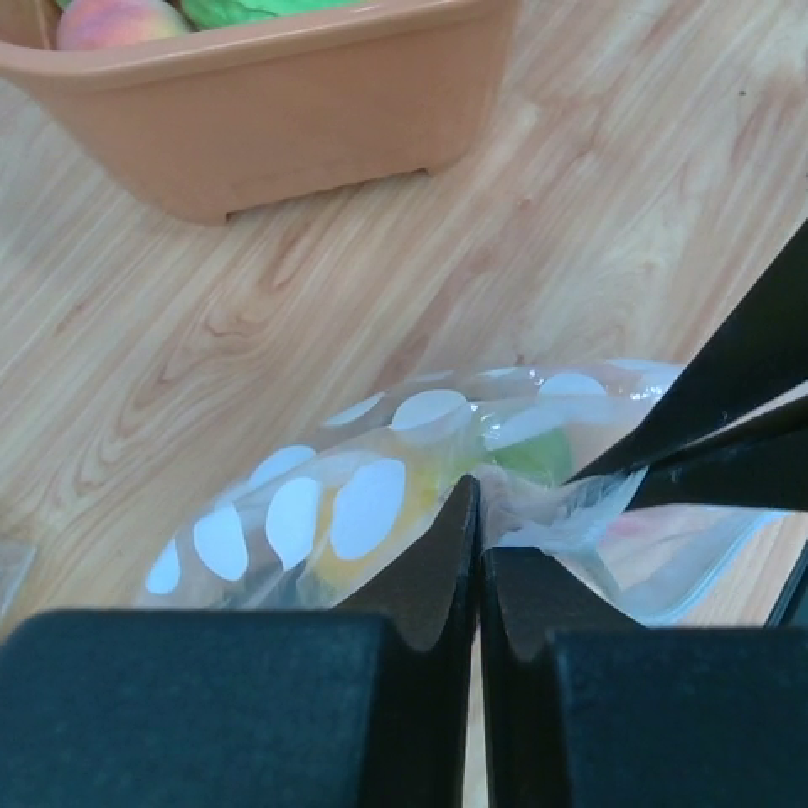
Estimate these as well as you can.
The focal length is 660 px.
Q1. lateral offset of the peach at (85, 32) from the gripper fingers in m?
A1. Left by 0.197 m.

Q2. By how much should the gripper move forward to bring its tips level with the peach at (85, 32) in m?
A2. 0.268 m.

